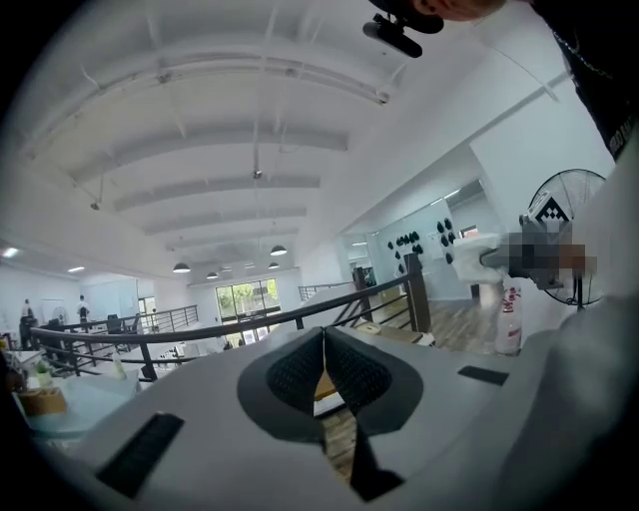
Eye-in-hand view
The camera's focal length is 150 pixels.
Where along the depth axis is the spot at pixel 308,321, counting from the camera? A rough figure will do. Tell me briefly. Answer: Roughly 8 ft from the viewpoint.
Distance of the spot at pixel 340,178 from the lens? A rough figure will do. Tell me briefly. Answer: Depth: 10 ft.
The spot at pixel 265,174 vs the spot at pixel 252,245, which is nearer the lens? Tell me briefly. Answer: It looks like the spot at pixel 265,174 is nearer.
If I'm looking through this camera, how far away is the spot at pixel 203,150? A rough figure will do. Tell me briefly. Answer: Maybe 6 ft.
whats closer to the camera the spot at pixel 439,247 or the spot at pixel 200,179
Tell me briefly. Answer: The spot at pixel 200,179 is nearer.
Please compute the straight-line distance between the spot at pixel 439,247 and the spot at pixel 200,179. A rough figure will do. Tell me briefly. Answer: Approximately 18 ft.
